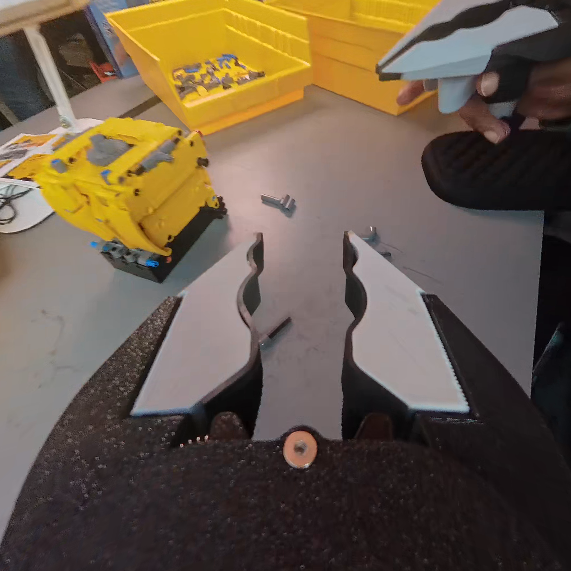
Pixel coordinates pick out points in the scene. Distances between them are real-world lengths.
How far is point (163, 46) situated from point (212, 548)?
710 millimetres

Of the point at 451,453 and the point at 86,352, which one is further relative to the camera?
the point at 86,352

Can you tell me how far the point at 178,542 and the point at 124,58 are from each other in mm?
750

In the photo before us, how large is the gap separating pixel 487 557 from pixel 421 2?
674mm

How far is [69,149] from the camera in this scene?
0.23 metres

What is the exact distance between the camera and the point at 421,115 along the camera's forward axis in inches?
15.29

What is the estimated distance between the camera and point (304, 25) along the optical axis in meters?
0.38

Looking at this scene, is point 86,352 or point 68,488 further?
point 86,352

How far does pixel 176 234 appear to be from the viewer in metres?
0.27

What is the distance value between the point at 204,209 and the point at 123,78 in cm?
49.6

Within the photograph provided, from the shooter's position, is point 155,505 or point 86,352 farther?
point 86,352

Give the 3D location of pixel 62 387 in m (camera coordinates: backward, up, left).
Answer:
(-0.234, -0.073, 0.162)

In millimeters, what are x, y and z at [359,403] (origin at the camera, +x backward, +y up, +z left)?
(-76, -30, -20)

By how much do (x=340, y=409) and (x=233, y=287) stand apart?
0.458 feet

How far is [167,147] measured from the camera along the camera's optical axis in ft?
0.71

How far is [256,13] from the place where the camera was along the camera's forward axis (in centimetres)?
45.0

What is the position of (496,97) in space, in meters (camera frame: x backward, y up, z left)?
(-0.184, 0.134, -0.151)

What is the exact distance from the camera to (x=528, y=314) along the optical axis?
0.698 feet

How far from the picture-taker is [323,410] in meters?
0.20

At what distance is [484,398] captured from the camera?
0.206 ft
